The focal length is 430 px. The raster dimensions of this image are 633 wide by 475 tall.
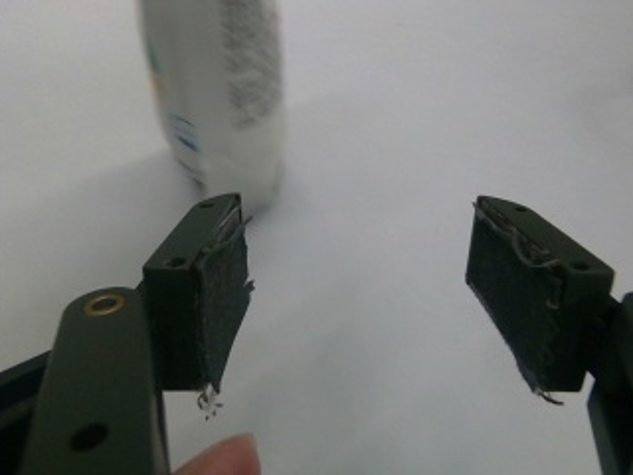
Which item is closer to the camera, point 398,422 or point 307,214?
point 398,422

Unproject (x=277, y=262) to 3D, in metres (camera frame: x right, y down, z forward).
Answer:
(-0.016, 0.010, 0.179)

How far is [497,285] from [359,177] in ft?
0.436

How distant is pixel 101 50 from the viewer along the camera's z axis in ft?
0.837

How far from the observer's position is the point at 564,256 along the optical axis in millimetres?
76

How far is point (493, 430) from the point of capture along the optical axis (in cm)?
14.7

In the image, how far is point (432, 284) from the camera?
0.596 feet

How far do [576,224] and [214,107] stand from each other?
186 mm

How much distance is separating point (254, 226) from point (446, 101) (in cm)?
15.8

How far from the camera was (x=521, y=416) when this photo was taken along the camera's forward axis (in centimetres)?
15.1

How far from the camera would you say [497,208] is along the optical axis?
9.5cm

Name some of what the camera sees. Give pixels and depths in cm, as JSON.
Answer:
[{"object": "bottle", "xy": [216, 90], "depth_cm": 13.9}]

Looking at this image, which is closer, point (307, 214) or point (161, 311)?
point (161, 311)

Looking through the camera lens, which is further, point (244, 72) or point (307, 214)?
point (307, 214)

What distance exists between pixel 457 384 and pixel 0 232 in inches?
7.25

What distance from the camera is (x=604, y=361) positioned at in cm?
7.1

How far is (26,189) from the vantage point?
0.185 metres

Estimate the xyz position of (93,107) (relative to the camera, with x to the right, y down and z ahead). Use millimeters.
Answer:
(-114, -67, 223)
